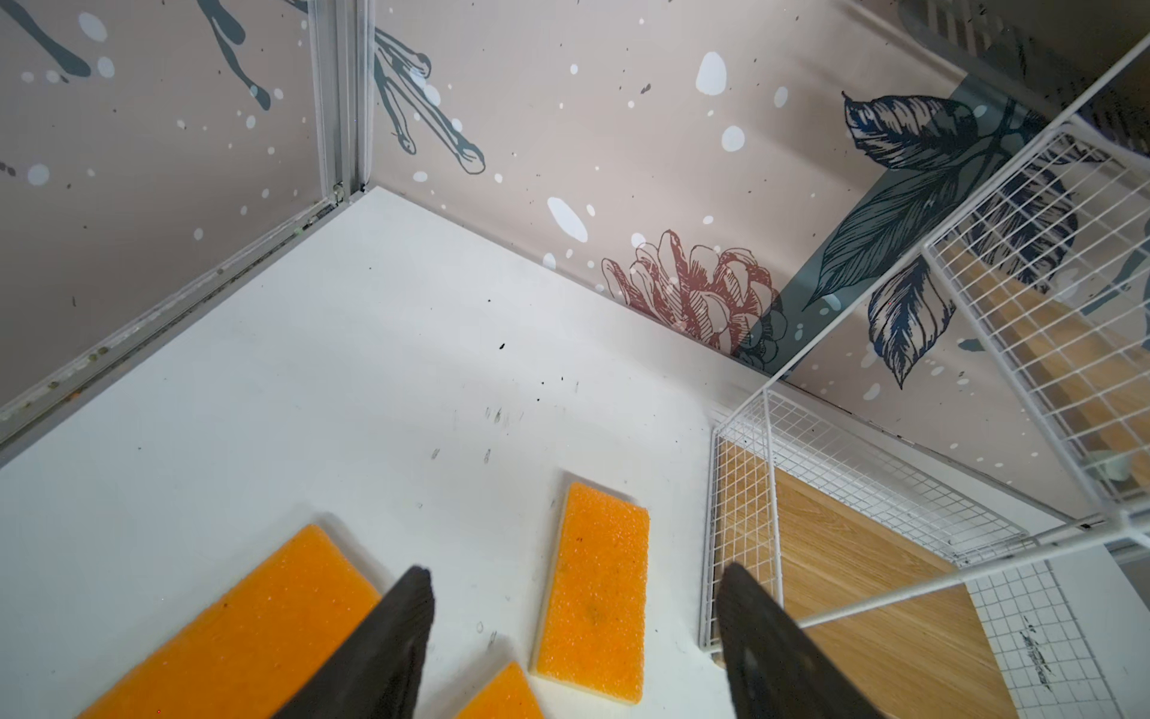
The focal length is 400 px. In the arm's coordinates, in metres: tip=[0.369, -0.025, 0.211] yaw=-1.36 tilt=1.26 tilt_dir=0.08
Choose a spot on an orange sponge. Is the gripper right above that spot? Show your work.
Orange sponge: at (598, 585)
Going straight down, the gripper lands at: (439, 695)
Offset right in the picture ≈ 0.092 m
Offset up in the picture ≈ 0.055 m
Picture right, in the arm's axes = (cos(yaw), sin(yaw)) = (cos(-1.36), sin(-1.36)) = (0.209, -0.978)
Picture up, in the arm's axes = (-sin(yaw), cos(yaw)) = (0.978, 0.209)
Move = offset right * picture right + offset up * picture up = 0.092 * (0.209, -0.978) + 0.055 * (0.978, 0.209) = (0.073, -0.078) m
Target = tip + move = (0.369, -0.025) + (0.073, -0.078) = (0.442, -0.103) m
Distance to move = sqrt(0.073^2 + (-0.078)^2) = 0.107 m
Lined up (within 0.02 m)? 0.107 >= 0.02, so no
